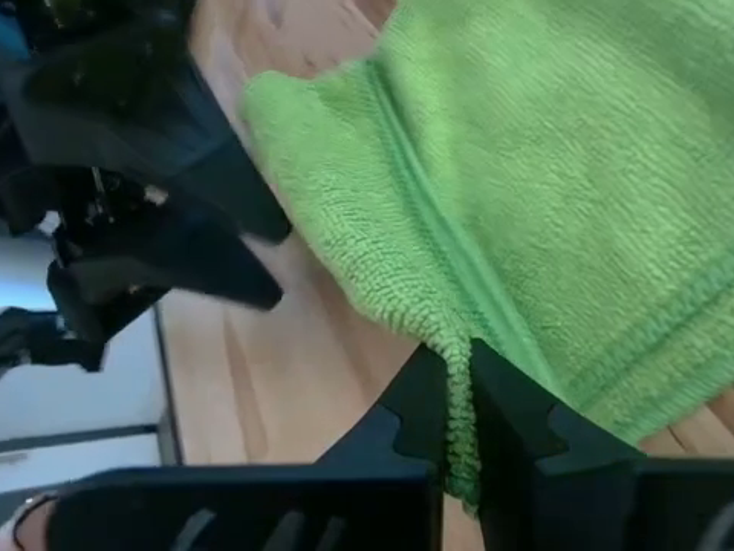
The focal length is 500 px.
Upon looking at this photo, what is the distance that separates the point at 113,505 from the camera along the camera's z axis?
1.43 inches

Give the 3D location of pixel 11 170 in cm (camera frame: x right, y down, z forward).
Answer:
(-11.7, -3.5, 17.2)

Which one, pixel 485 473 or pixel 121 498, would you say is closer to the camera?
pixel 121 498

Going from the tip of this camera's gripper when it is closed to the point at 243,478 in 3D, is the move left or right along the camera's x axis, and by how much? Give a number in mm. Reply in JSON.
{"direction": "left", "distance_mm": 28}

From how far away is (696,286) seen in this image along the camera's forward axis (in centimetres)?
9.2

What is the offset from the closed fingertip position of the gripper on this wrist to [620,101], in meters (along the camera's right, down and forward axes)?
(0.039, -0.059, 0.001)

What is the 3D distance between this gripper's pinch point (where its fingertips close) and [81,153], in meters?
0.13

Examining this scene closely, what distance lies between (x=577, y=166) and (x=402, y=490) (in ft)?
0.34

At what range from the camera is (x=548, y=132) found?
0.400 ft

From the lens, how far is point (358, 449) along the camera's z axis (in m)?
0.06

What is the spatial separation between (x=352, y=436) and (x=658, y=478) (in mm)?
39

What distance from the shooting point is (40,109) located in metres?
0.15

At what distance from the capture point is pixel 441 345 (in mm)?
99

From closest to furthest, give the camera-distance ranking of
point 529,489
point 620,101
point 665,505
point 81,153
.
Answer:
point 665,505 < point 529,489 < point 620,101 < point 81,153

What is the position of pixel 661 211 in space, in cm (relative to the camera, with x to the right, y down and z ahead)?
(6.2, -1.3, 10.0)

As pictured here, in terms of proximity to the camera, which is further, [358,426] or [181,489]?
[358,426]

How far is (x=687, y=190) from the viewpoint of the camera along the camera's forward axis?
0.318ft

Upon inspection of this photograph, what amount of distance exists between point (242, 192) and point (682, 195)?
12.1 cm

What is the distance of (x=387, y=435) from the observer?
2.53 inches

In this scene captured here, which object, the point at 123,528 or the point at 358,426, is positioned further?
the point at 358,426

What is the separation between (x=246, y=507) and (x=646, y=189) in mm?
102

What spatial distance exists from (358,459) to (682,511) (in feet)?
0.11

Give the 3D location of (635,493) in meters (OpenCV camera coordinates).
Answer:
(0.020, 0.016, 0.036)

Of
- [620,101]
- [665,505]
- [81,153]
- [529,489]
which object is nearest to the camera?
[665,505]

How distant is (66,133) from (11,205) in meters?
0.05

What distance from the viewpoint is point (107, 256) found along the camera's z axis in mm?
188

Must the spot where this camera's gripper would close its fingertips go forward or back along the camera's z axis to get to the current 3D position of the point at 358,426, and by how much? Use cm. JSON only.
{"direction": "back", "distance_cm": 4.0}
